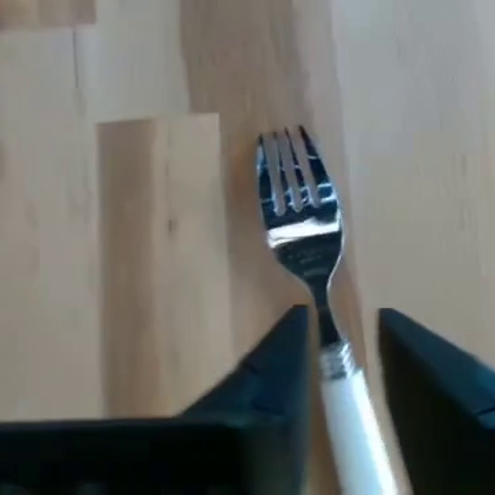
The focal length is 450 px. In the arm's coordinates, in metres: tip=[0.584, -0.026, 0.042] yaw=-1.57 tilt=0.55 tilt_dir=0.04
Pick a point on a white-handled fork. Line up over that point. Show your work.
White-handled fork: pixel (303, 219)
Going straight down, the gripper lands at: (347, 325)
Gap right in the picture ≈ -0.014 m
Gap up in the picture ≈ 0.032 m
Picture right, in the arm's axes = (cos(yaw), sin(yaw)) = (cos(-1.57), sin(-1.57)) = (0.001, -1.000)
Picture up, in the arm's axes = (-sin(yaw), cos(yaw)) = (1.000, 0.001)
Move = gap right × picture right + gap up × picture up = -0.014 × (0.001, -1.000) + 0.032 × (1.000, 0.001) = (0.032, 0.014) m
Target = tip + move = (0.584, -0.026) + (0.032, 0.014) = (0.616, -0.012) m
Distance to move = √(0.032² + 0.014²) = 0.035 m
Lined up before the move (within 0.02 m)? 0.035 ≥ 0.02, so no
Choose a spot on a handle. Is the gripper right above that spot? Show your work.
Handle: pixel (343, 404)
Going straight down, the gripper lands at: (347, 325)
Gap right in the picture ≈ -0.002 m
Gap up in the picture ≈ -0.022 m
Picture right, in the arm's axes = (cos(yaw), sin(yaw)) = (cos(-1.57), sin(-1.57)) = (0.001, -1.000)
Picture up, in the arm's axes = (-sin(yaw), cos(yaw)) = (1.000, 0.001)
Move = gap right × picture right + gap up × picture up = -0.002 × (0.001, -1.000) + (-0.022) × (1.000, 0.001) = (-0.022, 0.002) m
Target = tip + move = (0.584, -0.026) + (-0.022, 0.002) = (0.562, -0.024) m
Distance to move = √((-0.022)² + 0.002²) = 0.022 m
Lined up (within 0.02 m)? 0.022 ≥ 0.02, so no
